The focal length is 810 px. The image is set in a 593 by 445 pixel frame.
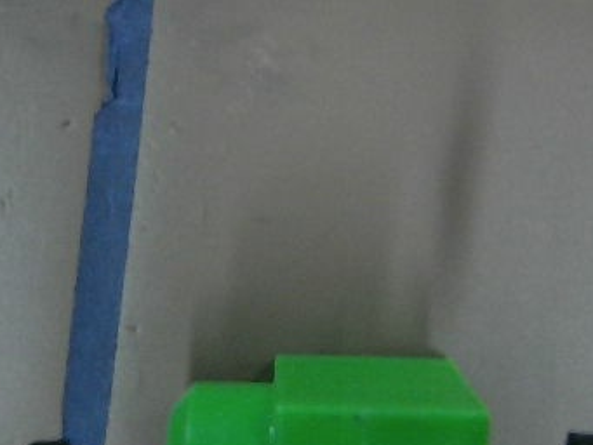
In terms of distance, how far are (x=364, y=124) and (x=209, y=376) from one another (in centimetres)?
6.4

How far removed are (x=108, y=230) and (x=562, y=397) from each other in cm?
10.3

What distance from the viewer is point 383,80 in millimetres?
169

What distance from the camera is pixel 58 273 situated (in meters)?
0.173

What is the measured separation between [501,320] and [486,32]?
0.061 metres

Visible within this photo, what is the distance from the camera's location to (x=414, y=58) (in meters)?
0.168

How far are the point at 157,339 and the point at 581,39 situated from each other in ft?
0.360

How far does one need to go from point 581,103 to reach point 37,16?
0.115 metres

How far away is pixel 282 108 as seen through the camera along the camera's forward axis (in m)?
0.169

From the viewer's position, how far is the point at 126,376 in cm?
17.7

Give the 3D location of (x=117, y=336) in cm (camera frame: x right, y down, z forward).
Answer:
(-3.9, 2.5, 17.5)

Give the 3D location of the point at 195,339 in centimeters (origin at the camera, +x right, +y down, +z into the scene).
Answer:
(-2.2, 2.5, 17.6)

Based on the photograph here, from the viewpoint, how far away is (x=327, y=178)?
0.171 metres

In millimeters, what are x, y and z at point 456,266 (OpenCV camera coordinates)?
(34, 9, 175)

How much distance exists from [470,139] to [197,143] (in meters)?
0.057

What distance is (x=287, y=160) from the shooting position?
0.560ft

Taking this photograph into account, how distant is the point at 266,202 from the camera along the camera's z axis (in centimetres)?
17.2

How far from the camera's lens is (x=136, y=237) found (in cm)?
17.2
